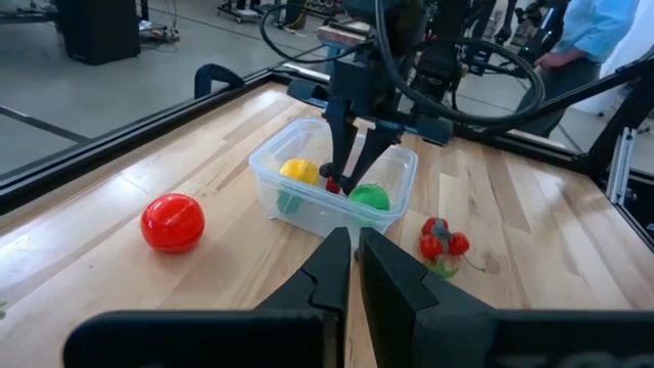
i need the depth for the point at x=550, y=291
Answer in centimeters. 36.0 centimeters.
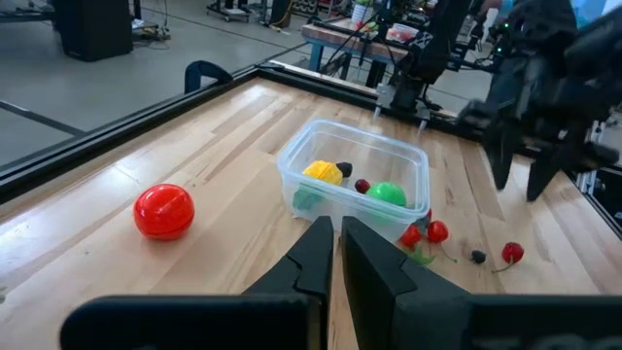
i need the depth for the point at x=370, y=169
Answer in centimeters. 46.0 centimeters.
